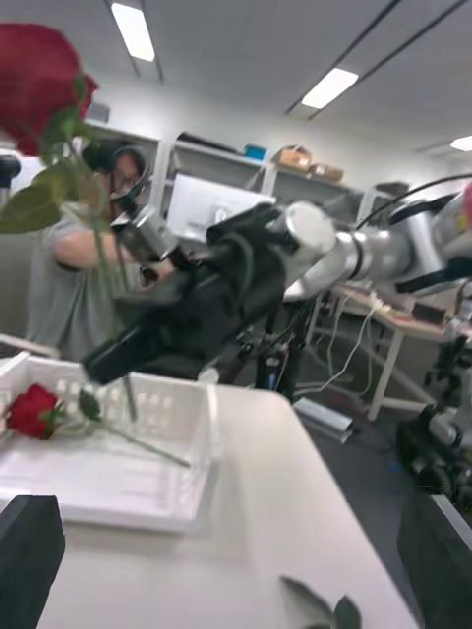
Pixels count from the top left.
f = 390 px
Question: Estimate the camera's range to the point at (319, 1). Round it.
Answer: about 10 feet

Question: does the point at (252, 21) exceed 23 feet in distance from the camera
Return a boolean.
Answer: false

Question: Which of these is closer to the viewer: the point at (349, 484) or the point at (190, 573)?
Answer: the point at (190, 573)

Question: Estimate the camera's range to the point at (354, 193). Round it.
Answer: about 17 feet

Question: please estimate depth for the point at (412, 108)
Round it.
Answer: about 14 feet

